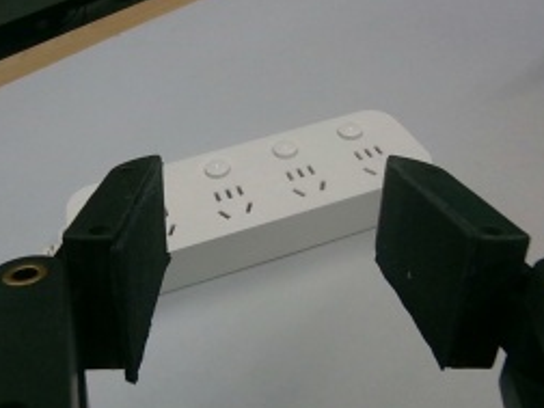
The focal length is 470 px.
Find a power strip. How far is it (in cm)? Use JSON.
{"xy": [275, 195], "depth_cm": 25.7}
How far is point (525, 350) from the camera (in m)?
0.074
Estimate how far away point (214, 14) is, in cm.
50.4
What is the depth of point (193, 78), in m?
0.412
